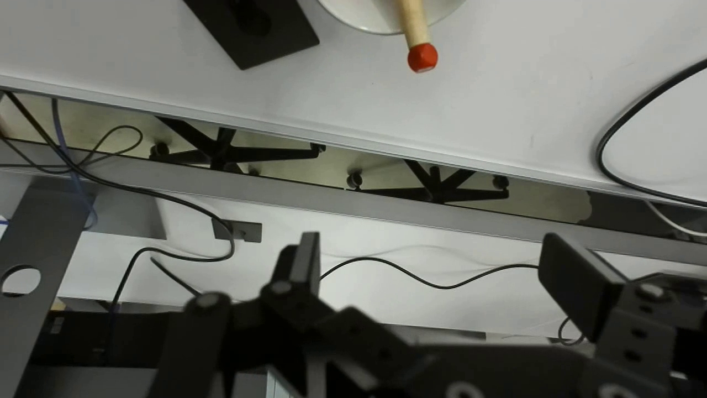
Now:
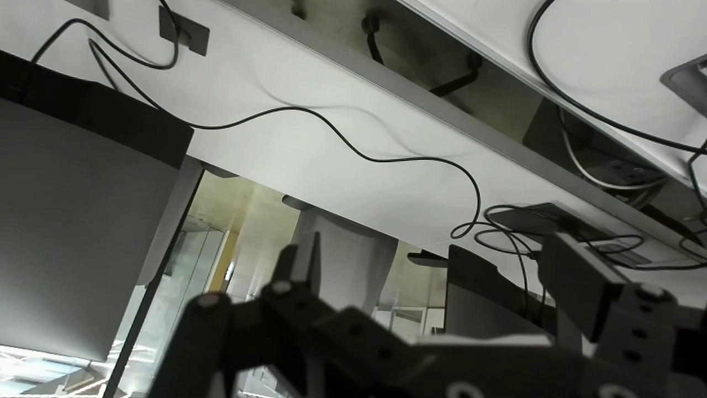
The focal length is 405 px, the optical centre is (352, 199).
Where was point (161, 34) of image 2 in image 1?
[216, 237]
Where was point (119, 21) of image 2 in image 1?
[175, 237]
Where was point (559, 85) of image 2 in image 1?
[639, 183]
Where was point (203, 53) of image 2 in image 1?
[258, 240]
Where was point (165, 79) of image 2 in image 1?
[222, 267]
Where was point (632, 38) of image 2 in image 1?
out of view
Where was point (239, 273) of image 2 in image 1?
hidden
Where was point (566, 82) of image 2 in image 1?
[648, 179]
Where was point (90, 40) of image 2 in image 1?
[152, 258]
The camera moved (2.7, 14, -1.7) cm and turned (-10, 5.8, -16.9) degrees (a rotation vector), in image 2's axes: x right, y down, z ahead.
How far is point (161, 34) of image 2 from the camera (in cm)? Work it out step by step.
Same point in image 1: (216, 237)
Lens distortion: small
Corrected for the turn = (216, 237) rotated by (10, -5.8, 16.9) degrees = (173, 118)
Disparity in y = 118 - 34 = 84 px
Pixels from centre = 118 - 199 = -81 px
Depth = (focal length * move down - pixels from centre * move ahead) / disparity = (405 * 14 - (-81) * (-1.7)) / 84 = (5670 - 137.7) / 84 = 5532.3 / 84 = 65.9 cm
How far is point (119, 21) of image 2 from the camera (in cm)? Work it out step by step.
Same point in image 1: (175, 237)
Lens distortion: small
Corrected for the turn = (175, 237) rotated by (10, -5.8, 16.9) degrees = (129, 104)
Disparity in y = 104 - 21 = 83 px
Pixels from centre = 104 - 199 = -95 px
Depth = (focal length * move down - pixels from centre * move ahead) / disparity = (405 * 14 - (-95) * (-1.7)) / 83 = (5670 - 161.5) / 83 = 5508.5 / 83 = 66.4 cm
